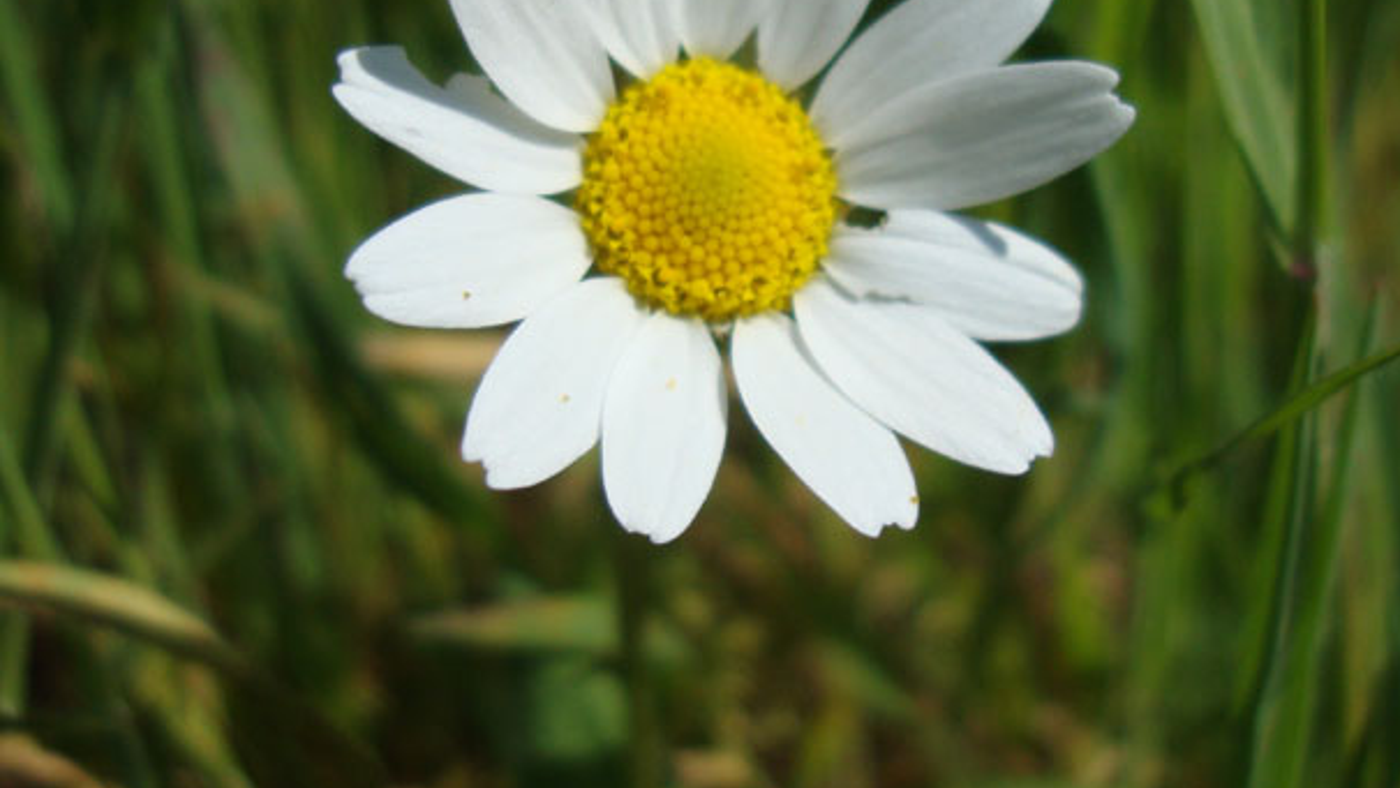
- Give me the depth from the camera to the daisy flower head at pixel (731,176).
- around 3.8 in
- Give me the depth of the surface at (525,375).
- around 3.6 in
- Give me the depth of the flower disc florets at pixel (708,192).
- around 3.8 in
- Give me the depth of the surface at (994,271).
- around 3.9 in
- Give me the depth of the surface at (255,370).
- around 5.4 in
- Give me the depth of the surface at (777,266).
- around 3.9 in
